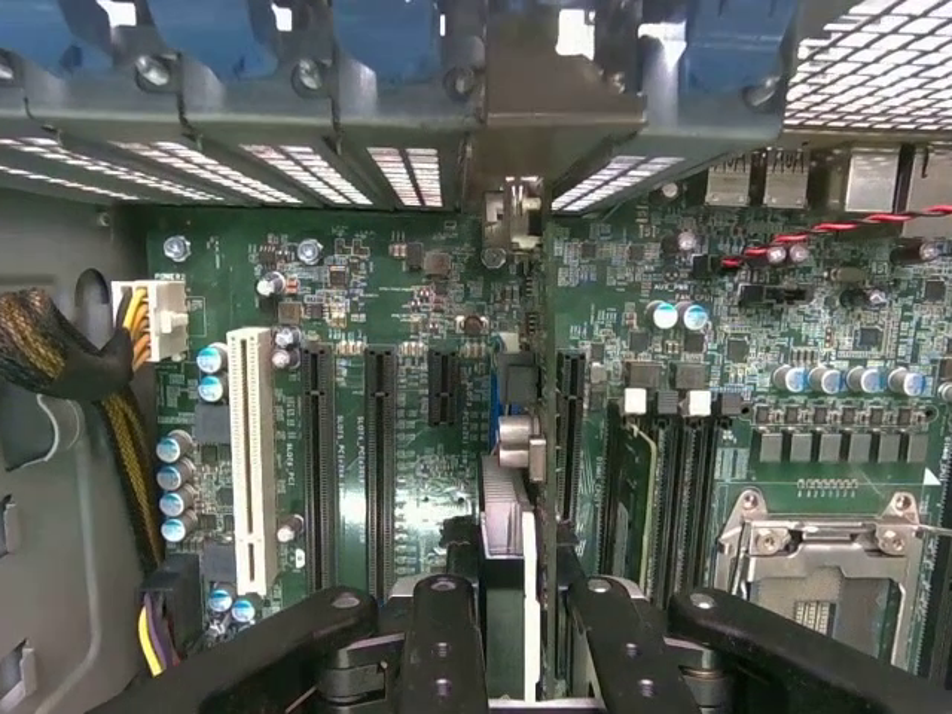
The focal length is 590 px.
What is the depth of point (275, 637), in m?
0.089
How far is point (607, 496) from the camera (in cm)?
20.0
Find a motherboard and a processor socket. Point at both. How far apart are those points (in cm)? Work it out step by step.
Motherboard: pixel (751, 427), depth: about 20.1 cm
Processor socket: pixel (841, 576), depth: about 20.8 cm
Difference in the image plane: about 6.5 cm
Depth difference = 20.8 - 20.1 = 0.7 cm
Distance = sqrt(difference in the image plane^2 + depth difference^2) = sqrt(6.5^2 + 0.7^2) = 6.5 cm
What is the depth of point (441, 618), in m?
0.094
